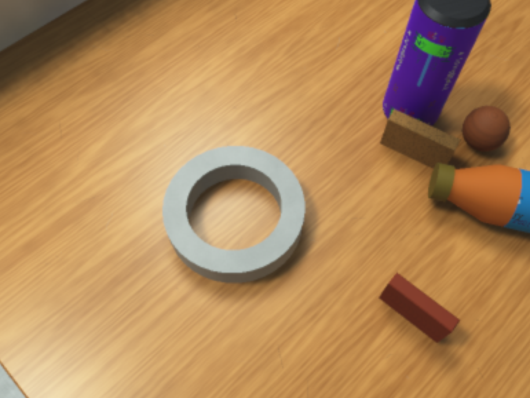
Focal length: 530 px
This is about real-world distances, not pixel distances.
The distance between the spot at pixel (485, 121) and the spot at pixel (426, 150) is 54 mm.
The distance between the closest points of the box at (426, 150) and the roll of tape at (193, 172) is 92 mm.
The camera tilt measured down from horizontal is 63°.
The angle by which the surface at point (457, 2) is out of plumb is 90°.
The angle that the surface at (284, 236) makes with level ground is 0°.
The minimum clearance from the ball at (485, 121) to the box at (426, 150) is 19 mm.
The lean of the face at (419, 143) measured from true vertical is 0°.
